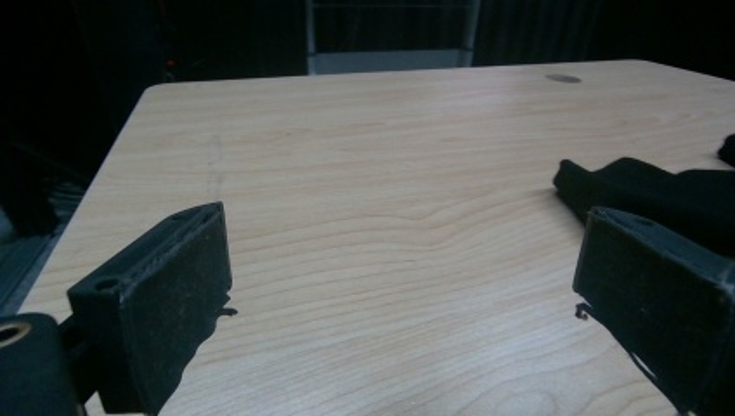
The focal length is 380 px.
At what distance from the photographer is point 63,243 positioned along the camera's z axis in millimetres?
207

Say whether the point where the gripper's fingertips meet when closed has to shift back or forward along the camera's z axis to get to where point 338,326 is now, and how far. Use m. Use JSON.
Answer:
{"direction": "forward", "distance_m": 0.049}

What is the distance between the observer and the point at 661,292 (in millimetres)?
69

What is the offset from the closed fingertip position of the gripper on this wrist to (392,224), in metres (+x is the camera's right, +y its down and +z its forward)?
(0.005, 0.002, 0.114)

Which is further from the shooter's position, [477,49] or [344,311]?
[477,49]

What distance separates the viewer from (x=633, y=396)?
0.457 ft

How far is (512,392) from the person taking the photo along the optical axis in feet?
0.46

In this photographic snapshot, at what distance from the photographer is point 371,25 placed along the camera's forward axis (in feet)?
5.10

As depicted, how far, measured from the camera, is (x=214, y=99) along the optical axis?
0.42 m

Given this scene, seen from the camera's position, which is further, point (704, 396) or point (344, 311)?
point (344, 311)

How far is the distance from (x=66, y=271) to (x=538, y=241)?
252mm

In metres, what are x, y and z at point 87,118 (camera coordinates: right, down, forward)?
(-0.879, -0.281, 1.170)

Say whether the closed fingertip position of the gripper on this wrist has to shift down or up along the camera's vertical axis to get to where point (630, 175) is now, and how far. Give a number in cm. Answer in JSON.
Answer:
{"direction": "up", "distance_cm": 3.0}

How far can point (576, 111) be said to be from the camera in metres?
0.42

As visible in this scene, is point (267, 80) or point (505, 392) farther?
point (267, 80)

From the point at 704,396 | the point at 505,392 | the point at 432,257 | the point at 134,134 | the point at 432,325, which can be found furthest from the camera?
the point at 134,134

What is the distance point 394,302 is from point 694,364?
0.12 m

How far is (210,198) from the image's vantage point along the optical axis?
0.25 m

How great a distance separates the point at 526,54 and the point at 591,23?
10.61 inches

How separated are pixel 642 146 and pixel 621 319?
0.34m

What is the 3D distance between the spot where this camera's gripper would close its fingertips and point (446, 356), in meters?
0.07

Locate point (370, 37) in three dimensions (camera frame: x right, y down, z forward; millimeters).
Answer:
(10, -720, 1578)

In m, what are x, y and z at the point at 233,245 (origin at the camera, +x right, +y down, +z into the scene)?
(-0.075, 0.021, 0.210)

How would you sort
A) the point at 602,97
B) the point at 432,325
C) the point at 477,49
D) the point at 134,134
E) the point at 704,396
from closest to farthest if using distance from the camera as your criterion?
the point at 704,396, the point at 432,325, the point at 134,134, the point at 602,97, the point at 477,49

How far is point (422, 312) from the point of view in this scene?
170 millimetres

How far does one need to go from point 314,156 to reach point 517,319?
0.20m

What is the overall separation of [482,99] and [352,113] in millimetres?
164
